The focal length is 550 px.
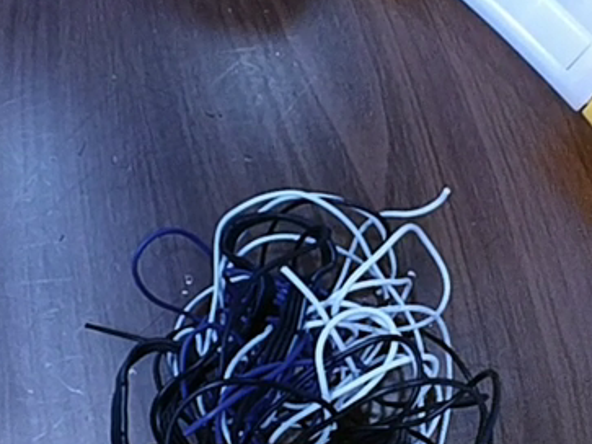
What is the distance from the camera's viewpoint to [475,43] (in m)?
0.25

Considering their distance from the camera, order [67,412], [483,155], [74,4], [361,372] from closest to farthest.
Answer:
[361,372]
[67,412]
[483,155]
[74,4]

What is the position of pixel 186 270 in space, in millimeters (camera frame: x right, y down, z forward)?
(-44, 20, 221)

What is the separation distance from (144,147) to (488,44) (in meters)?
0.17

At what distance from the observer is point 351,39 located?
253 millimetres

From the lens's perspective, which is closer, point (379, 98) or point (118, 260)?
point (118, 260)

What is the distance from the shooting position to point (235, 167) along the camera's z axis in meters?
0.23

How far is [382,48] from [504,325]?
137 millimetres

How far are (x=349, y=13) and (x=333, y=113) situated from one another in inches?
2.22

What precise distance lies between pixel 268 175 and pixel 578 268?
143 millimetres

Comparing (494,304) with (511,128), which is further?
(511,128)

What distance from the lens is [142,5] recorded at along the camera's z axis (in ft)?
0.85

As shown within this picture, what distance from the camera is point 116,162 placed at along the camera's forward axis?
0.23 metres

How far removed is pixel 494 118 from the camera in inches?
9.54

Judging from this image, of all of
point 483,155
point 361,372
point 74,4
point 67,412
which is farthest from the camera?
point 74,4

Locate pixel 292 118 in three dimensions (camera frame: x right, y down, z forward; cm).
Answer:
(-0.1, -4.5, 24.1)

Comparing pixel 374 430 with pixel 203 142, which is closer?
pixel 374 430

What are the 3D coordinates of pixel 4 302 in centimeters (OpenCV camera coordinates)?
(-12.6, 3.6, 21.6)

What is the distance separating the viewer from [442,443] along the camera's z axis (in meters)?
0.20

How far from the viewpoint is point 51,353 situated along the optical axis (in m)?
0.21

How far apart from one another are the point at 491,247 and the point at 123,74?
7.27 inches

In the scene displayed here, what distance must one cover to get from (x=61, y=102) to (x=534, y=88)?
0.23 meters

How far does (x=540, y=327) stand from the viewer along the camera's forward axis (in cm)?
21.6
